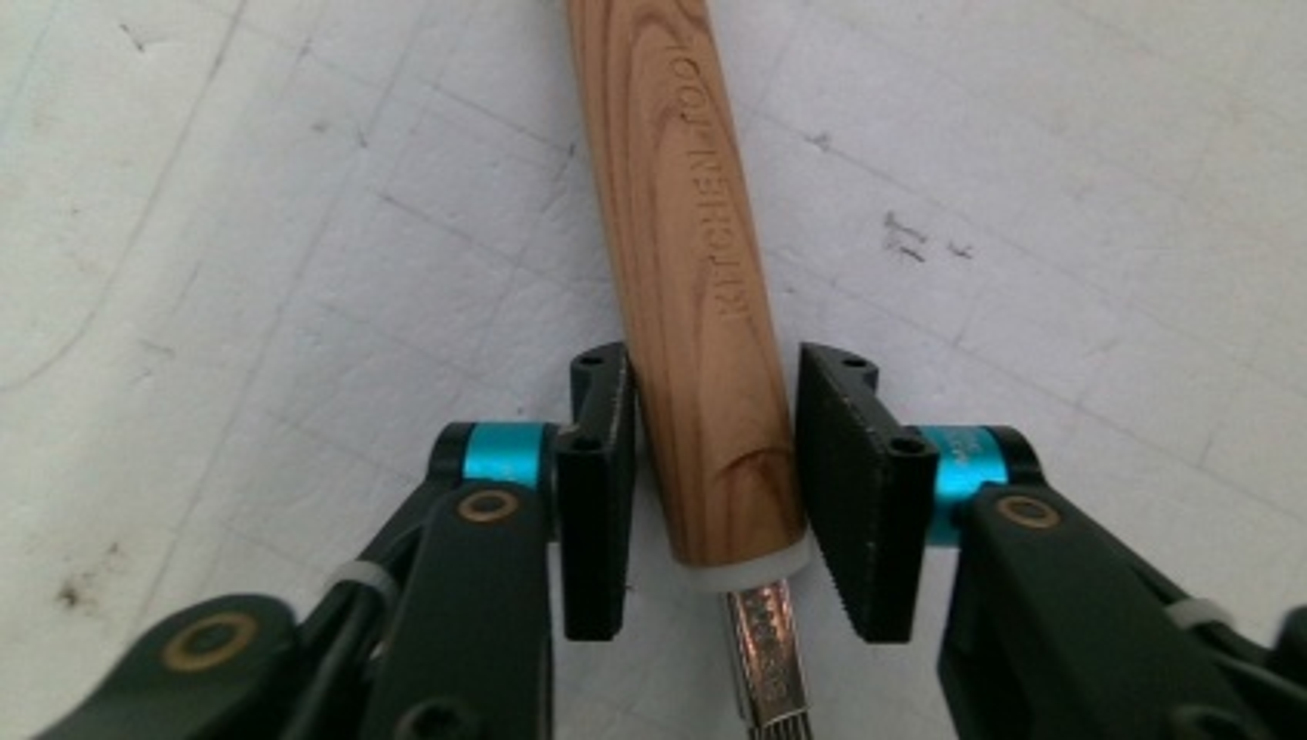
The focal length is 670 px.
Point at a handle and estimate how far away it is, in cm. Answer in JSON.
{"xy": [664, 152], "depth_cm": 7.9}
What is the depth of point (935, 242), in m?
0.110
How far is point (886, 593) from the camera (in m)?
0.069
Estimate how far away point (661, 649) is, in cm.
11.1
